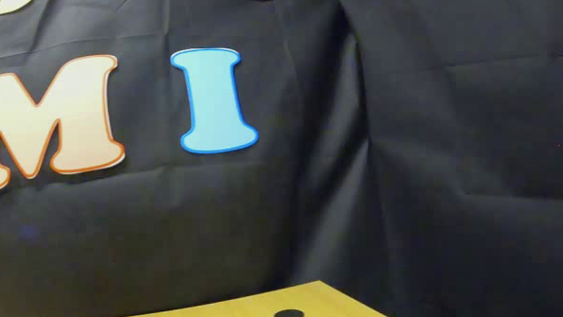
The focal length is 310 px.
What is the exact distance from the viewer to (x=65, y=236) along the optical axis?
46.9 centimetres

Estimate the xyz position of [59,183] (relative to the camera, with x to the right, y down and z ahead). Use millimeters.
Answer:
(-427, 27, 480)

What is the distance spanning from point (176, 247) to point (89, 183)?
23.6 cm

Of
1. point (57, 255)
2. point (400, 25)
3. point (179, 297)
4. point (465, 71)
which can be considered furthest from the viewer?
point (400, 25)

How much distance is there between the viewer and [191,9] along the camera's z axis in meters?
0.706

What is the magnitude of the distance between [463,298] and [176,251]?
702 mm

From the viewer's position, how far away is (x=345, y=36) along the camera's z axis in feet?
2.855

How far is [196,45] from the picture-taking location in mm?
685

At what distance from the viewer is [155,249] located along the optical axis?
0.549 metres

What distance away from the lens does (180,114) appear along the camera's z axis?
0.631 metres

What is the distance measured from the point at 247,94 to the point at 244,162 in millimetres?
188

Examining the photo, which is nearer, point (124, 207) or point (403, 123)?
point (124, 207)

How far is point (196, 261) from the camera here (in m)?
0.584

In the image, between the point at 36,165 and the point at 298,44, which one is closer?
the point at 36,165

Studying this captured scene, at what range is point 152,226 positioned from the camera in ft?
1.817

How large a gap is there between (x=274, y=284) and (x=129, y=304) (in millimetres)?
342

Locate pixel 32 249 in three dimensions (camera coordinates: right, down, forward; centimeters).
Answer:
(-49.4, 17.0, 43.0)

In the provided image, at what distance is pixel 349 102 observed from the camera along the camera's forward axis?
0.828 m

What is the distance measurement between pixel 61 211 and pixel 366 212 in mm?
733

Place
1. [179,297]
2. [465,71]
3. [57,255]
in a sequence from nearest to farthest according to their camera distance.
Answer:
1. [57,255]
2. [179,297]
3. [465,71]

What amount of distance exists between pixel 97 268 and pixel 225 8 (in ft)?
2.608

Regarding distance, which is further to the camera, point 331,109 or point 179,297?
point 331,109

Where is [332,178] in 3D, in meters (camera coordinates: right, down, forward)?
(0.132, 0.054, 0.774)
